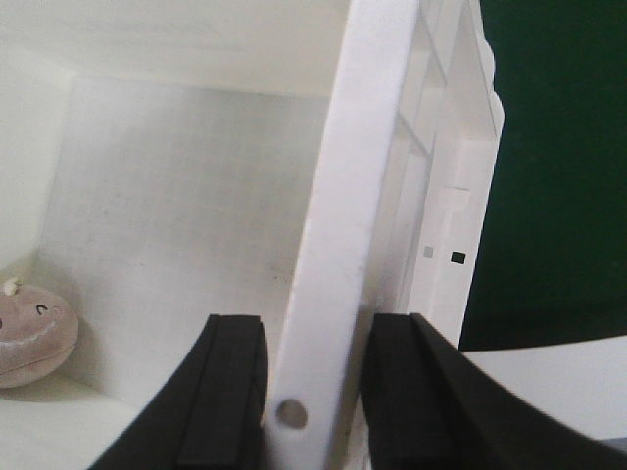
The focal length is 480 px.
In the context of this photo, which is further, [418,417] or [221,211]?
[221,211]

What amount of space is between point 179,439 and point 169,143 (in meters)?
0.35

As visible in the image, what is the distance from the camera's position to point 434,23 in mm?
137

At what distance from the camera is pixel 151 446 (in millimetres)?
70

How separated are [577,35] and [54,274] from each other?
487 mm

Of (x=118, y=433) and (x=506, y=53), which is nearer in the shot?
(x=118, y=433)

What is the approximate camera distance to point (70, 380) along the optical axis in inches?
15.59

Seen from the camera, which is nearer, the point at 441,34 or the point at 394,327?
the point at 394,327

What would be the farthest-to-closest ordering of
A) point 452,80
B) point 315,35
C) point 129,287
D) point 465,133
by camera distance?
1. point 129,287
2. point 465,133
3. point 315,35
4. point 452,80

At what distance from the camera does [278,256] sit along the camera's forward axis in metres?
0.36

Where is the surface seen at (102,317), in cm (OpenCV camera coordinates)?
(-17.3, 8.0, 39.9)

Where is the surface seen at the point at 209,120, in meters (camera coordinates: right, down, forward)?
(-0.084, -0.080, 0.388)

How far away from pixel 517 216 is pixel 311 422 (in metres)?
0.32

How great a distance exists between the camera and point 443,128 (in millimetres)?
298

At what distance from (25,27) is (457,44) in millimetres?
321

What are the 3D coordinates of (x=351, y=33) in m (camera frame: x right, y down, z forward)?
(0.008, -0.041, 0.106)

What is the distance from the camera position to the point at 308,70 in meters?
0.32

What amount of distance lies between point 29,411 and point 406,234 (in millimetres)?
323

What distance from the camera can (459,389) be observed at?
0.08 m

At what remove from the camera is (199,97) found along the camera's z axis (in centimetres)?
39.3

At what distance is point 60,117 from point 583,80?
1.463 feet

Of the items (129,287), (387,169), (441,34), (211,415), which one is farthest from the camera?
(129,287)

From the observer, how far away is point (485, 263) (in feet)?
1.18
